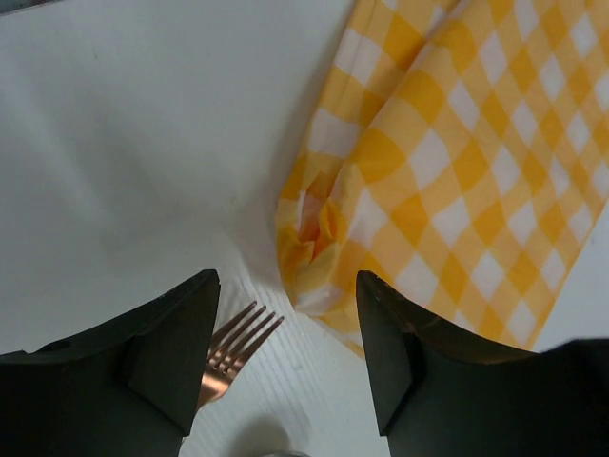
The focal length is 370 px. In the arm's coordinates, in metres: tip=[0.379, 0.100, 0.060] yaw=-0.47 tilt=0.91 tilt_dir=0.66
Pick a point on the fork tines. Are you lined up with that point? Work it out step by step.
Fork tines: at (240, 341)
Going straight down, the gripper lands at: (247, 257)
Gap right in the image ≈ -0.006 m
Gap up in the image ≈ -0.044 m
Image right, in the arm's axes = (cos(yaw), sin(yaw)) = (cos(-0.47), sin(-0.47)) = (0.892, -0.453)
Image up, in the arm's axes = (-sin(yaw), cos(yaw)) = (0.453, 0.892)
Move = gap right × image right + gap up × image up = -0.006 × (0.892, -0.453) + (-0.044) × (0.453, 0.892) = (-0.025, -0.037) m
Goal = tip + move = (0.379, 0.100) + (-0.025, -0.037) = (0.354, 0.063) m
Distance to move = √((-0.025)² + (-0.037)²) = 0.045 m
Lined up (within 0.02 m)? 0.045 ≥ 0.02, so no
